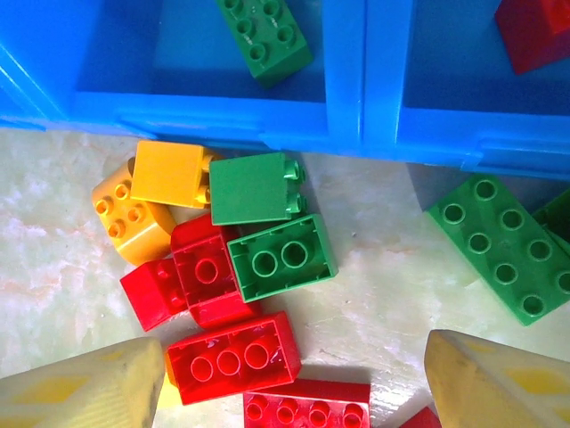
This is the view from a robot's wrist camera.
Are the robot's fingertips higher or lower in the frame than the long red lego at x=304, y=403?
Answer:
higher
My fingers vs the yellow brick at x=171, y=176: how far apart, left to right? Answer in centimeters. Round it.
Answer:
left: 6 centimeters
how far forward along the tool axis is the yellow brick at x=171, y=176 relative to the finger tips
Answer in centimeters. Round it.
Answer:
10 centimeters
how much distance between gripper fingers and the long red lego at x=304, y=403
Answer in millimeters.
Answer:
94 millimeters
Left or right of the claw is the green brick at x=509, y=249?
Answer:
right
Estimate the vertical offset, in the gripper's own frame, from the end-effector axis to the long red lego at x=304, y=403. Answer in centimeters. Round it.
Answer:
down: 8 centimeters
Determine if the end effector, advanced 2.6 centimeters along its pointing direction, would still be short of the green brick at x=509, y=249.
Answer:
yes
